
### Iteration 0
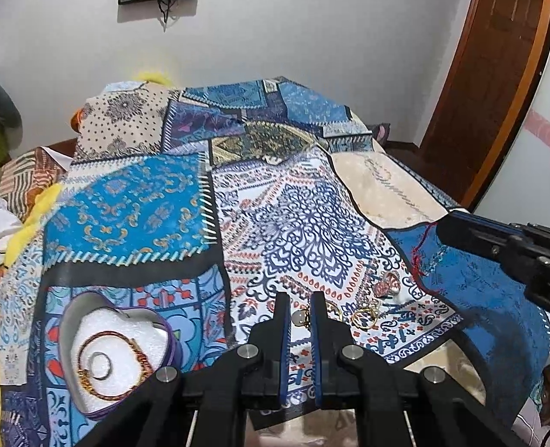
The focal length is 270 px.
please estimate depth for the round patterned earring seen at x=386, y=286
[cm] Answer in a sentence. The round patterned earring seen at x=386, y=286 has a depth from the camera of 20.9cm.
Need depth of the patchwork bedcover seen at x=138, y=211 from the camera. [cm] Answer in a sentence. The camera is separated from the patchwork bedcover seen at x=138, y=211 by 29.0cm.
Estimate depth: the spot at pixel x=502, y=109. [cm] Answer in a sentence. The camera sees the spot at pixel x=502, y=109 at a depth of 111.5cm.
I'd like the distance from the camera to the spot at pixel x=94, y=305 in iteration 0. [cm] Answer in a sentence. Relative to the camera, the spot at pixel x=94, y=305 in iteration 0 sits at a depth of 17.3cm.
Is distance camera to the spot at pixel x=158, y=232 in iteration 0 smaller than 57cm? Yes.

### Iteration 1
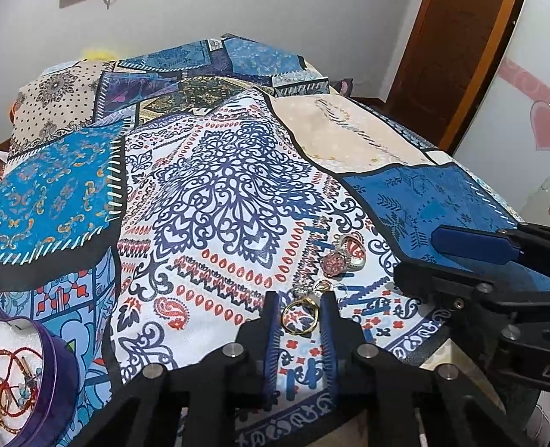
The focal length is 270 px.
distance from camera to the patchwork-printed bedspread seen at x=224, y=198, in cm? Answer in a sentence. From the viewpoint of this photo, the patchwork-printed bedspread seen at x=224, y=198 is 15.4cm away.
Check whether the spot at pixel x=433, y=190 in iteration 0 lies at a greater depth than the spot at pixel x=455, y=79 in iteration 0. No.

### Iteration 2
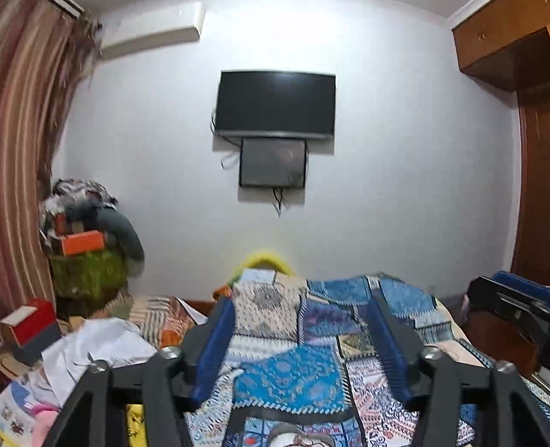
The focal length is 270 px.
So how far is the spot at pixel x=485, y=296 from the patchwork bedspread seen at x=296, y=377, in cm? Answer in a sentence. The actual distance between the spot at pixel x=485, y=296 and the patchwork bedspread seen at x=296, y=377 is close to 45.4cm.
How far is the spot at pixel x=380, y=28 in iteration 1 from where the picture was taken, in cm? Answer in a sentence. Looking through the camera, the spot at pixel x=380, y=28 in iteration 1 is about 146.3cm away.
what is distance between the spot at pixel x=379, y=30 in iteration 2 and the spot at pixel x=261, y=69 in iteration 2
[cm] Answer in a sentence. The 3D distance between the spot at pixel x=379, y=30 in iteration 2 and the spot at pixel x=261, y=69 in iteration 2 comes to 95.3cm.

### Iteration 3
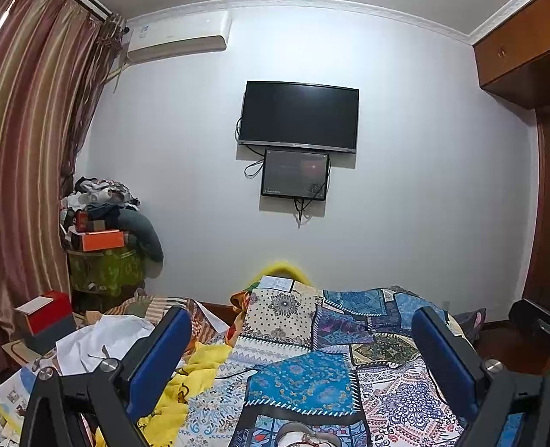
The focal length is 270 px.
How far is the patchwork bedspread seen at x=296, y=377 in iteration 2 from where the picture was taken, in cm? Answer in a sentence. The distance between the lens and the patchwork bedspread seen at x=296, y=377 in iteration 2 is 47.3cm.
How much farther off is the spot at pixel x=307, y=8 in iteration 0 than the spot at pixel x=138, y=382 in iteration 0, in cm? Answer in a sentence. The spot at pixel x=307, y=8 in iteration 0 is more remote from the camera than the spot at pixel x=138, y=382 in iteration 0 by 99.1cm.
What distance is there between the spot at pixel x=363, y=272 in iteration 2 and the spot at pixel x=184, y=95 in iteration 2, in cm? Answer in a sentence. Taking depth into account, the spot at pixel x=363, y=272 in iteration 2 and the spot at pixel x=184, y=95 in iteration 2 are 173.6cm apart.
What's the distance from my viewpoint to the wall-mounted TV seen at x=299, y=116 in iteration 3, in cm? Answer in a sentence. The wall-mounted TV seen at x=299, y=116 in iteration 3 has a depth from the camera of 156.8cm.
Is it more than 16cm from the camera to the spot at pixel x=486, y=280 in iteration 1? No.
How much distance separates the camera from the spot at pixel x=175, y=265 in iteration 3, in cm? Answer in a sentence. As far as I can tell, the spot at pixel x=175, y=265 in iteration 3 is 179.8cm from the camera.
